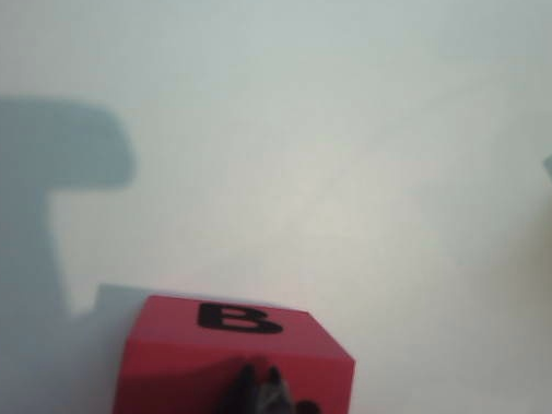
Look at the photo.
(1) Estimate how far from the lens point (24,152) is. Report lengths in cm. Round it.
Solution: 15 centimetres from the camera.
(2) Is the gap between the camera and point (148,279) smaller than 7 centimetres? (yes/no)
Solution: no
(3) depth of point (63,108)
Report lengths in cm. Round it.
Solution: The depth is 15 centimetres.
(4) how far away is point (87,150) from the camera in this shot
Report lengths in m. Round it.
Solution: Its depth is about 0.15 metres.
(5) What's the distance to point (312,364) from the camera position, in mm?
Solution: Maybe 111 millimetres.
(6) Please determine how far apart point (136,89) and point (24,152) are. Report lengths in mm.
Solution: They're about 37 millimetres apart.
